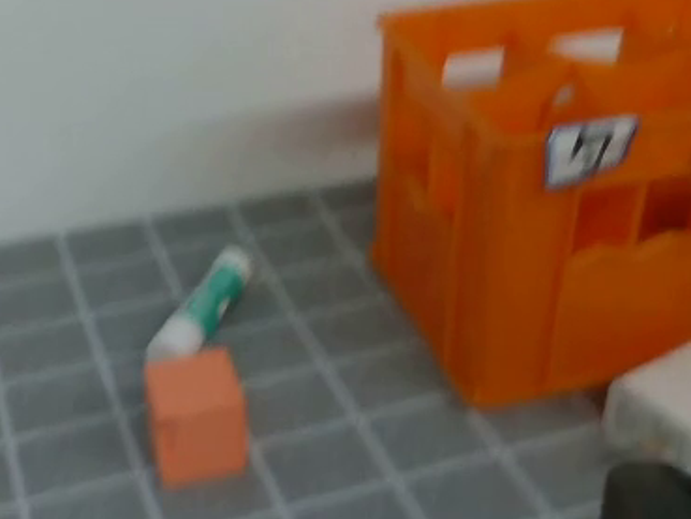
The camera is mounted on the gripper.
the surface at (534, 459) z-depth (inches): 19
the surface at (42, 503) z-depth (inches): 18
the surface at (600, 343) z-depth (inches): 20
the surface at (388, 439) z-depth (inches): 19
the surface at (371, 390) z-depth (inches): 21
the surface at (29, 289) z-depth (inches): 23
